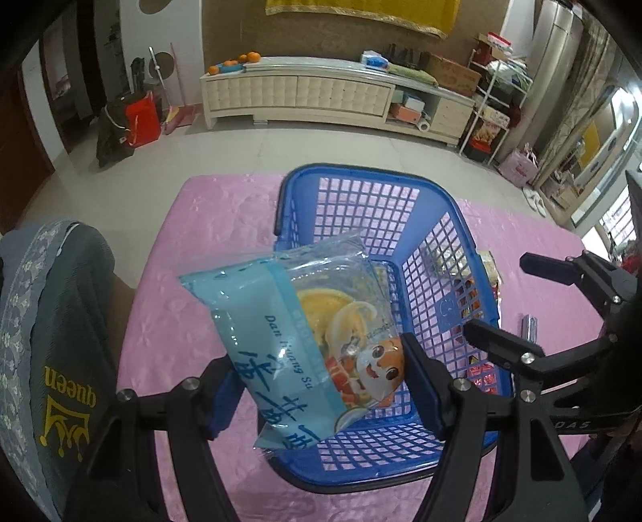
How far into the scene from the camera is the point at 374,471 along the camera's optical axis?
0.10 metres

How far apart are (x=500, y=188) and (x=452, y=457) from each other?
6.072 ft

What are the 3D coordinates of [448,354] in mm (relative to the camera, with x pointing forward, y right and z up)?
(216, 125, -86)

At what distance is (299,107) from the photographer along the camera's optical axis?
1.23 m

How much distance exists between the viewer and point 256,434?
0.670 ft

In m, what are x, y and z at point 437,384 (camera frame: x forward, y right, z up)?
(0.074, 0.040, -0.041)

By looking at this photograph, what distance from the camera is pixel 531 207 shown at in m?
1.29

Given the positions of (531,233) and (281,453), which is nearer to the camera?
(281,453)

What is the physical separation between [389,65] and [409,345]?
157.3cm

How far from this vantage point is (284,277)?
0.09 metres

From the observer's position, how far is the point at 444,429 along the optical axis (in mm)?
59

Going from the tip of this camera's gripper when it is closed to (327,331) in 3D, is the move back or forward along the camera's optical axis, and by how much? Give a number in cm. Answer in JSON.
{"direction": "back", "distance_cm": 4.0}

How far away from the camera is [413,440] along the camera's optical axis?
0.15m

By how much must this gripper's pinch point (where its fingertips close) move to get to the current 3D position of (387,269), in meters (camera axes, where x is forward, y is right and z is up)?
(0.197, 0.086, 0.036)

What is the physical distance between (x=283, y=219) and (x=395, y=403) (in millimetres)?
223

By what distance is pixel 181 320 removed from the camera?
0.26 metres

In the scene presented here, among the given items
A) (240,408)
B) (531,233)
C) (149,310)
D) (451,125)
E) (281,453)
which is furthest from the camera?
(451,125)

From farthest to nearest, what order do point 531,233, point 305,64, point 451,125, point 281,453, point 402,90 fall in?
point 451,125 → point 402,90 → point 305,64 → point 531,233 → point 281,453

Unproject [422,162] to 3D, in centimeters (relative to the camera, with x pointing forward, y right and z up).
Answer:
(128.3, 58.3, 64.3)

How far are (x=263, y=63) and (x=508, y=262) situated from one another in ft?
4.85

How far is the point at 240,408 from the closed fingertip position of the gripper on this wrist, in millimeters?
166

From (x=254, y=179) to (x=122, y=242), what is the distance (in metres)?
0.87

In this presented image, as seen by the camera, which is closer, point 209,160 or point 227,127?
point 209,160

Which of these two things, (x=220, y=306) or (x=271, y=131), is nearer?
(x=220, y=306)

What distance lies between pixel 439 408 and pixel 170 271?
1.106ft

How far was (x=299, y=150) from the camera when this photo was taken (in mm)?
1188

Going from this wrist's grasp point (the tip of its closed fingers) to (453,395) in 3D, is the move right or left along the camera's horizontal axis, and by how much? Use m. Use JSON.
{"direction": "right", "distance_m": 0.044}
